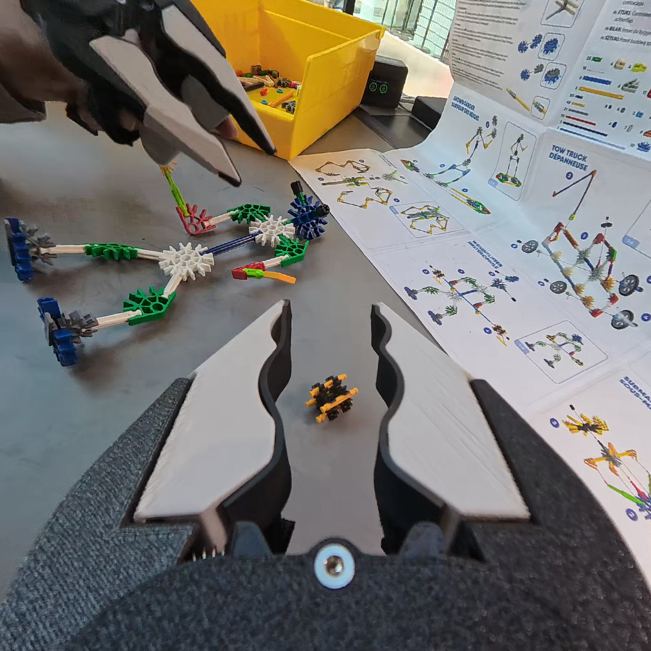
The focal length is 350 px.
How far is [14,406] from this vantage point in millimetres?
182

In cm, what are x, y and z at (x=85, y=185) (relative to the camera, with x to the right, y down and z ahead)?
(-21.1, -12.1, 32.0)

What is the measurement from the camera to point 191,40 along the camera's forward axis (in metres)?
0.245

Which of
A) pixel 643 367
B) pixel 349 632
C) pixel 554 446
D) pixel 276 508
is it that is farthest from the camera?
pixel 643 367

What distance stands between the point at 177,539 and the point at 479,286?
1.055 feet

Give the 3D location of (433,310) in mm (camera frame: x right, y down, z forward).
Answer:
(91, -12, 290)

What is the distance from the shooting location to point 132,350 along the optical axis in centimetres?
21.6

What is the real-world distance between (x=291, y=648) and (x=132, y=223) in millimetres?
321

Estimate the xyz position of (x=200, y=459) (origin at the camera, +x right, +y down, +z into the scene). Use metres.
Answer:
(-0.026, 0.028, 0.072)

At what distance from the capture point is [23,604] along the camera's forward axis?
0.164 ft

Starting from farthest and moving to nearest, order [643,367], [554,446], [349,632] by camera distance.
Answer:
1. [643,367]
2. [554,446]
3. [349,632]

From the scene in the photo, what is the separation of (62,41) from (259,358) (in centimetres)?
22.6

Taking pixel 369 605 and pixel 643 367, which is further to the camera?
pixel 643 367

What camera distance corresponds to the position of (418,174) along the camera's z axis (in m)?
0.452

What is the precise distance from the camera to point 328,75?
1.320ft

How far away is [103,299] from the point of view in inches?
9.38

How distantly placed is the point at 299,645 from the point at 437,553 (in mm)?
25

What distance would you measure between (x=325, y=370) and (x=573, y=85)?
12.96 inches

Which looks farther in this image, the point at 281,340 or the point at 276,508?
the point at 281,340

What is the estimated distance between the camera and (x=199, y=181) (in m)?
0.357

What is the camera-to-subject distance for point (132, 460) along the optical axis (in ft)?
0.236

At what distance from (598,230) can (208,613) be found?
401 millimetres

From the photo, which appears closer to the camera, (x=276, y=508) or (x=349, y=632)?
(x=349, y=632)
